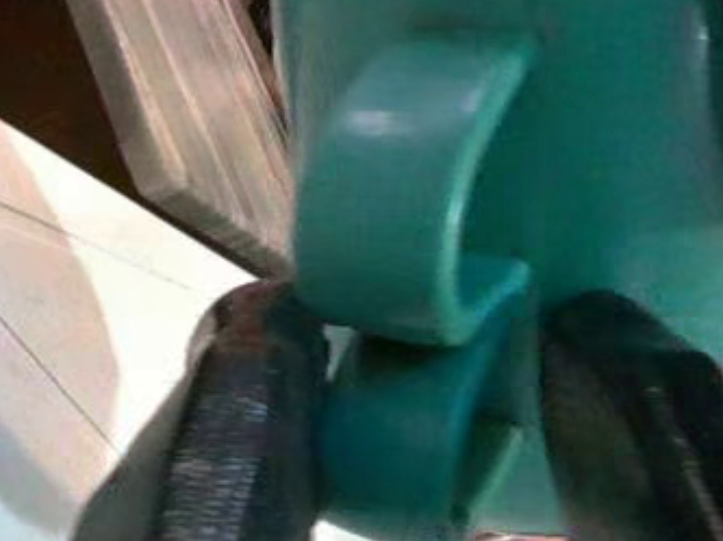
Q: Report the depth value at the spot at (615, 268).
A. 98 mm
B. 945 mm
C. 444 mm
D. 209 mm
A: A
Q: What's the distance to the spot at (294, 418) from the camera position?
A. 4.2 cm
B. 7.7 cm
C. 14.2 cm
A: B
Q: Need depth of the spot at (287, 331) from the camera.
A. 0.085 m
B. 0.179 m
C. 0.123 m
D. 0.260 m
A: A
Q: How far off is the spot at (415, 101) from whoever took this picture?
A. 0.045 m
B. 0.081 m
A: B
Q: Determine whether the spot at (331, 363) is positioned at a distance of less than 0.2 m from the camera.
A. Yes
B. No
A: A
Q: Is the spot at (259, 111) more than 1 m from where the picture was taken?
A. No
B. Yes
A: A
